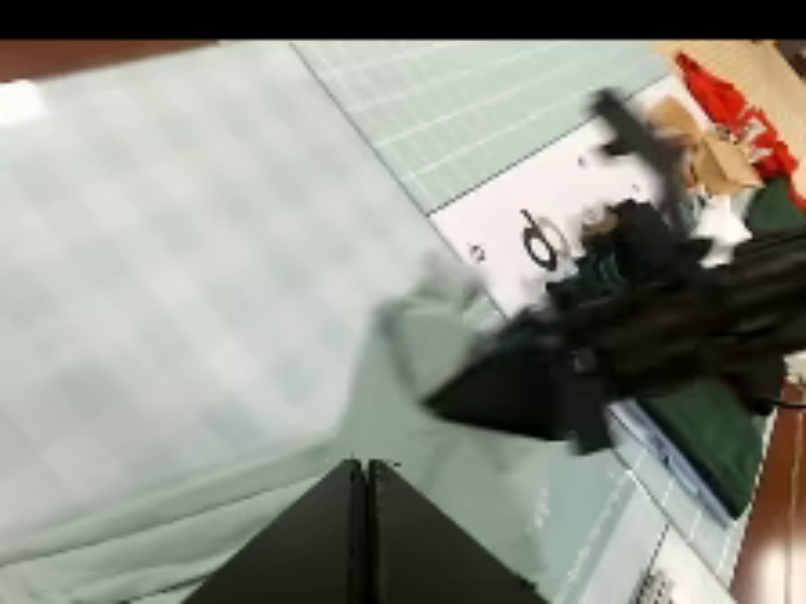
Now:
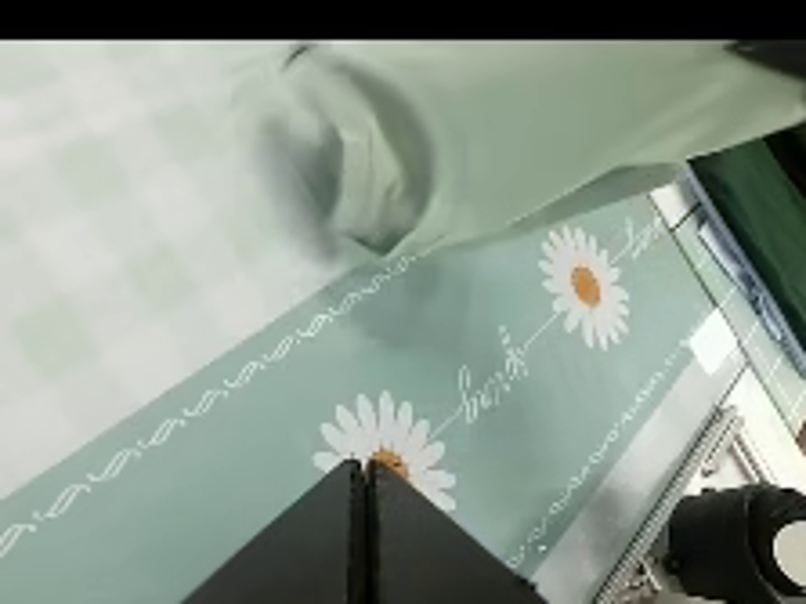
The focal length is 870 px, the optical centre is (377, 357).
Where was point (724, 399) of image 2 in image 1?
[652, 563]
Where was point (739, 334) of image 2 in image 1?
[656, 496]
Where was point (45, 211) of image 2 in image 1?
out of view
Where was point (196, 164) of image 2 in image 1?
[102, 420]
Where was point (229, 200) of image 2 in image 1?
[138, 451]
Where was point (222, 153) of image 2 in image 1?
[127, 405]
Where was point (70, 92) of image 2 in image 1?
out of view
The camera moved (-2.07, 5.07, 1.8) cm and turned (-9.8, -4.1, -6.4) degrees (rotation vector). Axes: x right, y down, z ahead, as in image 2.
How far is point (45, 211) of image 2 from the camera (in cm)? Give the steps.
In image 1: out of view, so can't triangulate
Depth by eye ≈ 50.1 cm
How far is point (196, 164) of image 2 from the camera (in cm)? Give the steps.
In image 1: (102, 420)
Lens distortion: small
With the camera's turn undone = (102, 420) rotated by (9.8, 4.1, 6.4) degrees = (171, 244)
Parallax in y = 244 - 164 = 80 px
Pixels from centre = 244 - 357 = -113 px
Depth = (focal length × move down - pixels from centre × move ahead) / parallax = (870 × 5.07 - (-113) × 1.8) / 80 = (4410.9 - (-203.4)) / 80 = 4614.3 / 80 = 57.7 cm
